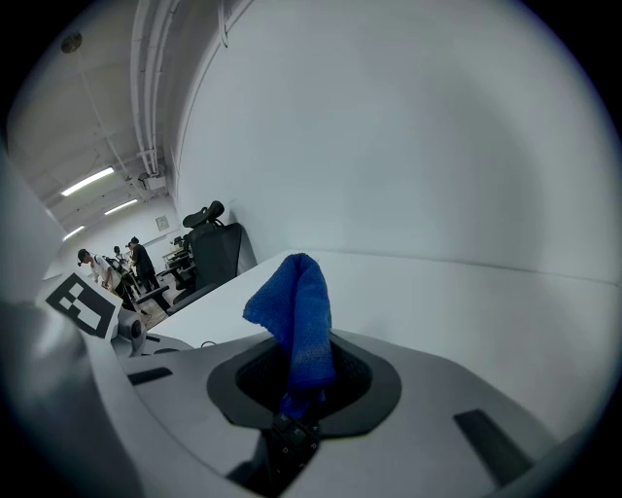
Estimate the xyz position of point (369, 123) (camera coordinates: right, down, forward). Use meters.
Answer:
(0.136, -0.297, 0.259)

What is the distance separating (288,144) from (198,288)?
1087 millimetres

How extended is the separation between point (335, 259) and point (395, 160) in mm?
296

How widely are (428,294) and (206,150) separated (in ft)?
4.543

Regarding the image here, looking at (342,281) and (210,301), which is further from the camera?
(210,301)

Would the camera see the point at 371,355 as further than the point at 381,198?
No

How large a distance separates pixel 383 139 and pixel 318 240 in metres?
0.355

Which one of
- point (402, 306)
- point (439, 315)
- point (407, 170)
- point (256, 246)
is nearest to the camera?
point (439, 315)

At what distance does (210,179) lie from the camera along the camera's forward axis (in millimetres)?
924

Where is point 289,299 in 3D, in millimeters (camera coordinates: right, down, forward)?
(-15, 32, 98)

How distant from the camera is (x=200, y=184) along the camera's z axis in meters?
1.111

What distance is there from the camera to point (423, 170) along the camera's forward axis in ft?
0.788

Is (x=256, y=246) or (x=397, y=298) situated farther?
(x=256, y=246)

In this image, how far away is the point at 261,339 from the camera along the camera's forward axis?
0.075 meters

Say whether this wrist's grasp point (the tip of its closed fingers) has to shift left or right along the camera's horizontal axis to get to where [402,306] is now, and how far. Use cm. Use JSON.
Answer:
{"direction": "right", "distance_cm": 15.6}

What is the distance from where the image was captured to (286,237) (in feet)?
2.046

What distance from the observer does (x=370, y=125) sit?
0.262 metres

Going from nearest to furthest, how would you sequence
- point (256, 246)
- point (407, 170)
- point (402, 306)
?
point (402, 306), point (407, 170), point (256, 246)

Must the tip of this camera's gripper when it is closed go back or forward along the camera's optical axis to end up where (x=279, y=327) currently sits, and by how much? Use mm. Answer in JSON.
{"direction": "back", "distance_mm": 25}

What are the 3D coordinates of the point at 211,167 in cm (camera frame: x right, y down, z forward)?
(-70.6, -60.6, 84.9)

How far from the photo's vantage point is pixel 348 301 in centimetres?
25.7

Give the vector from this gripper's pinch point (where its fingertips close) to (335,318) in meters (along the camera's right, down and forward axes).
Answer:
(0.048, 0.054, 0.121)

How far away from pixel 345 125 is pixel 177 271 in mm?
1849

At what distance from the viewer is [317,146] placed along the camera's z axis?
365mm

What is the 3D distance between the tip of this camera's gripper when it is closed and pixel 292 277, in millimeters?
35

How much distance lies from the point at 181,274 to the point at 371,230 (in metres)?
1.887

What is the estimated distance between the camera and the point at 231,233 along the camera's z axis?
33.39 inches
